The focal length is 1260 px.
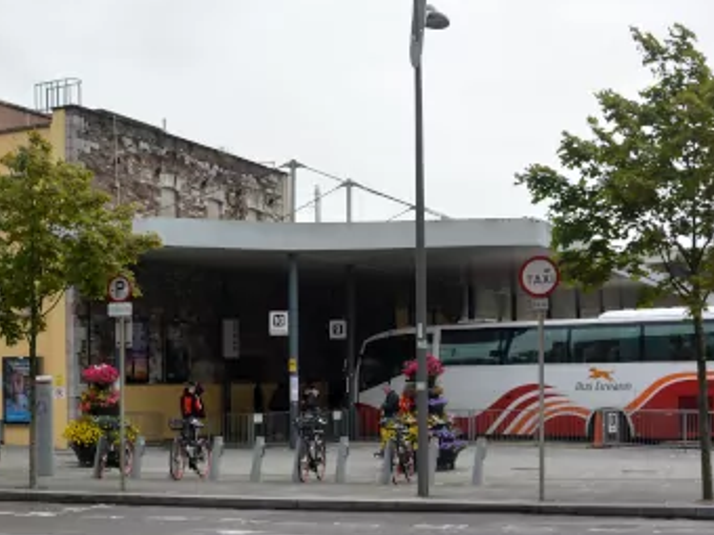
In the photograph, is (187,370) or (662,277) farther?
(187,370)

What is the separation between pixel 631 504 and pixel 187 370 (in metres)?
20.4

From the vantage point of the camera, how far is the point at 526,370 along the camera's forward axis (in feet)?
105

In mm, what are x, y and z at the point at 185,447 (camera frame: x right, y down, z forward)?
(-3003, 3168, 22115)

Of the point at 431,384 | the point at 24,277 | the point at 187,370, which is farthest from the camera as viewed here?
the point at 187,370

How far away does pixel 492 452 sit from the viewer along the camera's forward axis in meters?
28.2

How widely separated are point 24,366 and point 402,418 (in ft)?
42.0

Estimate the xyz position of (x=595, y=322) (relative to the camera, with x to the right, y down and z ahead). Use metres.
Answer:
(5.86, 1.34, 31.26)

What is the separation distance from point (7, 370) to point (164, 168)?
7090 mm

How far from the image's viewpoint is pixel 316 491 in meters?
19.1

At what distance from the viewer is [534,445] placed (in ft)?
99.5

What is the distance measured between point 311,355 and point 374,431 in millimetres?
10060

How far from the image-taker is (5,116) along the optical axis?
3461 cm

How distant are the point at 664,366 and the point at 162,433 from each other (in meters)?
12.9

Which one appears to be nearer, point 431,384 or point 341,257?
point 431,384

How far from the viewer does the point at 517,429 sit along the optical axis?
32147 mm

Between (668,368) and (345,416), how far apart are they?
8.60 meters

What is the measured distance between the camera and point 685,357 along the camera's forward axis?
2994 centimetres

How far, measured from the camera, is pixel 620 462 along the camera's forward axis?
24.8 metres

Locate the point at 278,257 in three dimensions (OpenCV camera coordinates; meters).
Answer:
(-2.00, -0.27, 31.99)

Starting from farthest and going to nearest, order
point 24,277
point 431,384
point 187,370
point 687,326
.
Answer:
point 187,370 > point 687,326 > point 431,384 > point 24,277

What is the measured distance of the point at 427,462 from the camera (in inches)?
716

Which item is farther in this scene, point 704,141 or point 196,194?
point 196,194
